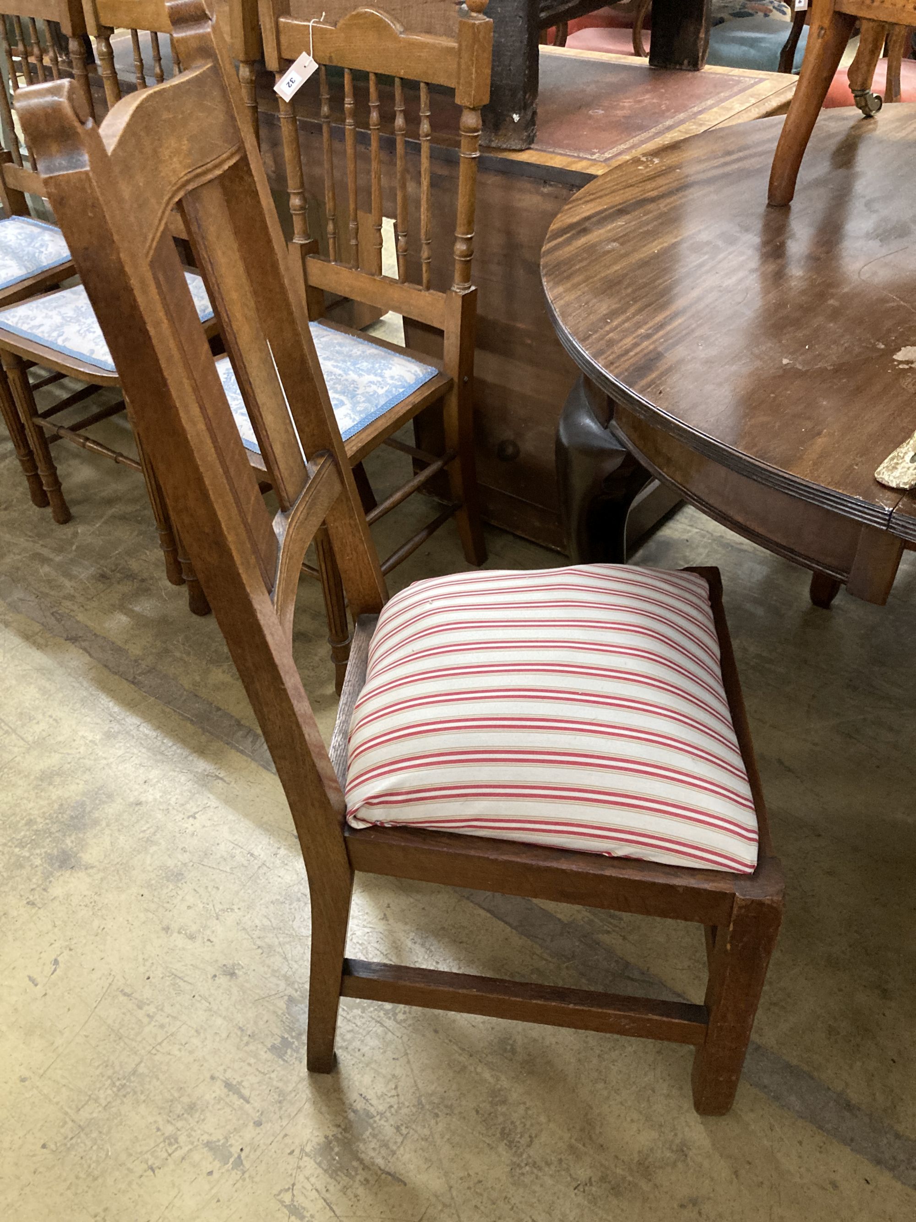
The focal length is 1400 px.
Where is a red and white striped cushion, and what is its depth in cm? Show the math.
Location: (556, 715)
Edges: (365, 686), (739, 752)
Size in the image = √((739 - 365)² + (752 - 686)²) = 380 px
Actual size ≈ 36.4 cm
Depth = focal length · actual size / size in the image = 1400 · 36.4 / 380 = 134.1 cm
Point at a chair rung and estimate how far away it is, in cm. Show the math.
Location: (524, 1000)
Edges: (341, 978), (704, 1025)
Size in the image = √((704 - 341)² + (1025 - 978)²) = 366 px
Actual size ≈ 37.5 cm
Depth = focal length · actual size / size in the image = 1400 · 37.5 / 366 = 143.4 cm
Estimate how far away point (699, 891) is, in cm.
130.2
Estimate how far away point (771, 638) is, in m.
2.119
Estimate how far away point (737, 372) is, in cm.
132.0
